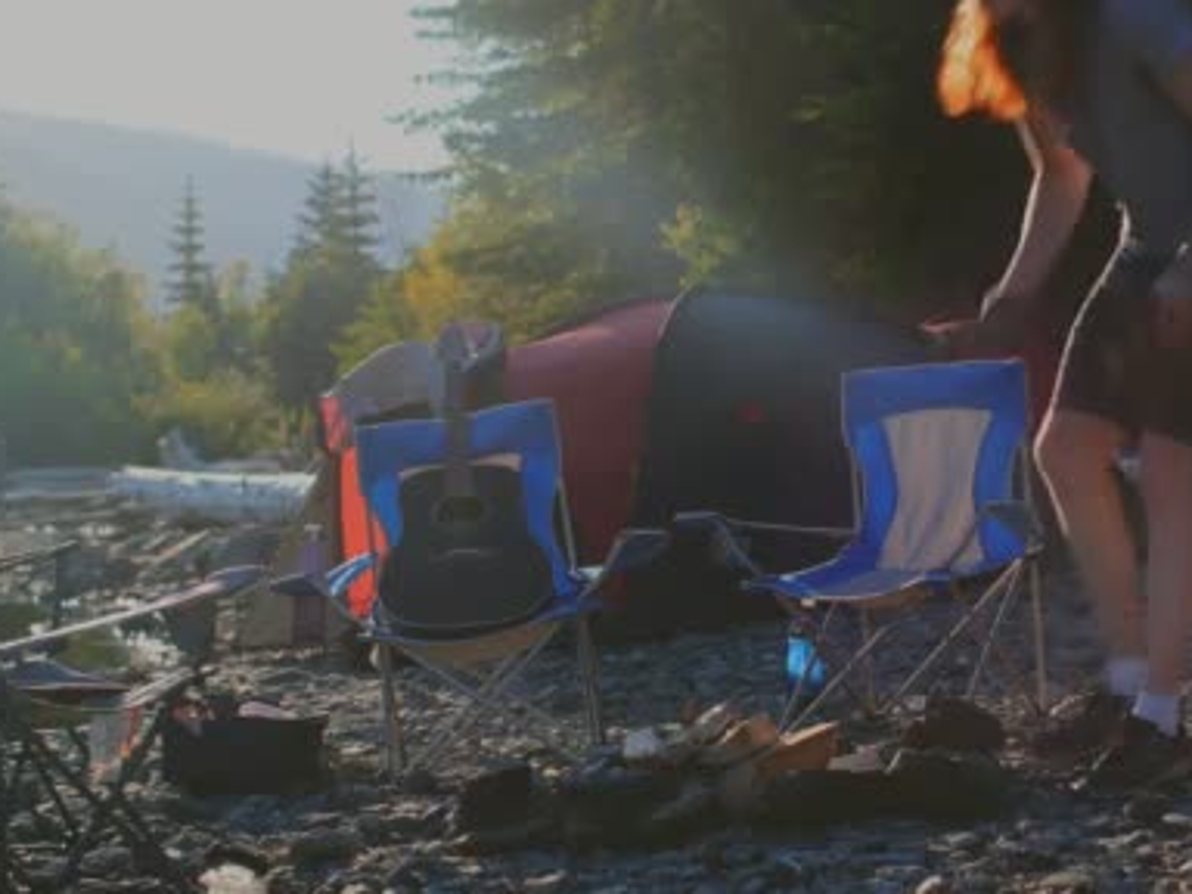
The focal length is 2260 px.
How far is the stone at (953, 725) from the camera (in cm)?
507.8
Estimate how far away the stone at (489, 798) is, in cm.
481.6
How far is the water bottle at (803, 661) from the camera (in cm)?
616.8
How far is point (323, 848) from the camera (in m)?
4.875
